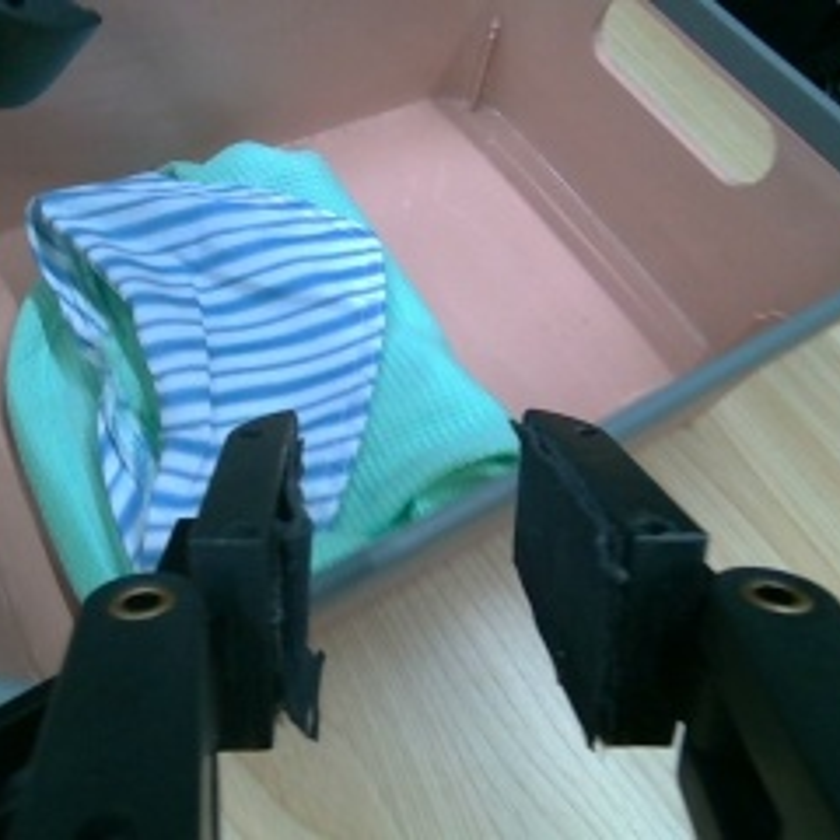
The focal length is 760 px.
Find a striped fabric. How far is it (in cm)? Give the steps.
Pixel: (215, 281)
Opposite edges: (99, 380), (383, 308)
Size in pixels = sqrt((383 - 99)^2 + (380 - 308)^2) = 293 px
Real size: about 8.8 cm
Depth = focal length * real size / size in pixels = 760 * 8.8 / 293 = 22.8 cm
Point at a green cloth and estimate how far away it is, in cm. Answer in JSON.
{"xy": [435, 449], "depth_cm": 21.7}
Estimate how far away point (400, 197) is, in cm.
30.1
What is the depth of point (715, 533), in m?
0.25
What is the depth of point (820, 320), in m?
0.18
